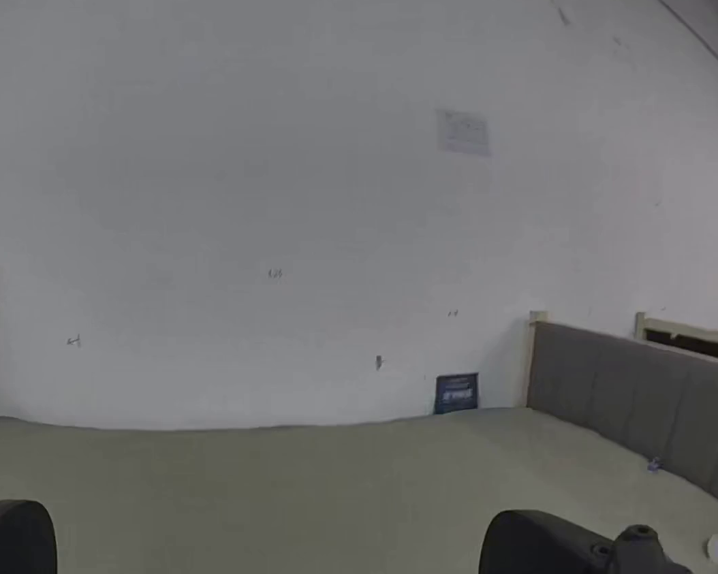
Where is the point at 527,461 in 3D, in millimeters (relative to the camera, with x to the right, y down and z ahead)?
(455, 426, 885)

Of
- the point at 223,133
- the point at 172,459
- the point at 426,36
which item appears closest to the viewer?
the point at 172,459

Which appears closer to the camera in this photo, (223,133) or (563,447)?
(563,447)

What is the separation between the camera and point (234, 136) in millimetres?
1092

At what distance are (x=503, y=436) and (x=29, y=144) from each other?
5.709 feet

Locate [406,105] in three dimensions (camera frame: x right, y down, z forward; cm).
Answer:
(18.6, -63.0, 126.9)

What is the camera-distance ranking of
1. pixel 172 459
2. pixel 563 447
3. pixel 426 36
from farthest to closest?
1. pixel 426 36
2. pixel 563 447
3. pixel 172 459

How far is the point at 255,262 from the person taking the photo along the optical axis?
1.12 m

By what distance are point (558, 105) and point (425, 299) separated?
1120 millimetres

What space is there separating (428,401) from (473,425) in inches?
8.01

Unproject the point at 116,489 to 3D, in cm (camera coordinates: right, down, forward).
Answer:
(-49.6, 42.9, 62.2)

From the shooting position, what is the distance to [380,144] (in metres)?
1.24

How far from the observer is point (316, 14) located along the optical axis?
45.61 inches

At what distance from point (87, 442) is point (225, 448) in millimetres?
400

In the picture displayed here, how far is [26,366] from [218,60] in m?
1.18

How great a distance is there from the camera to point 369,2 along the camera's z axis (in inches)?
48.01

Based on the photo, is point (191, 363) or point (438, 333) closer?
point (191, 363)

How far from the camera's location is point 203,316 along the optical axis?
1.08 m

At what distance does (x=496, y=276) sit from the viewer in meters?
1.40

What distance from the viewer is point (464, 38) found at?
134.8 centimetres

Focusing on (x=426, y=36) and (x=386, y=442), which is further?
(x=426, y=36)

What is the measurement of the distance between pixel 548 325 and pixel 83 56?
182.9cm

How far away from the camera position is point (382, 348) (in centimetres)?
126.1
